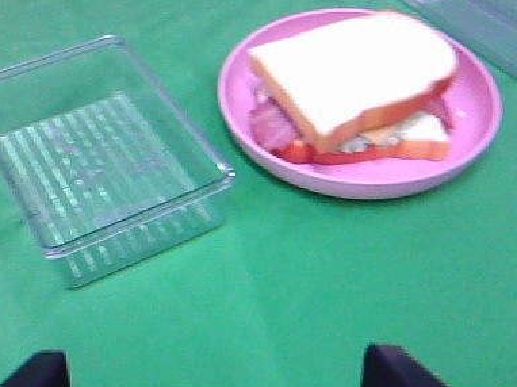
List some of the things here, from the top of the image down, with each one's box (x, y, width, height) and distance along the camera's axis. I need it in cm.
pink plate: [218, 8, 284, 191]; 52.1 cm
sandwich: [249, 11, 208, 153]; 47.8 cm

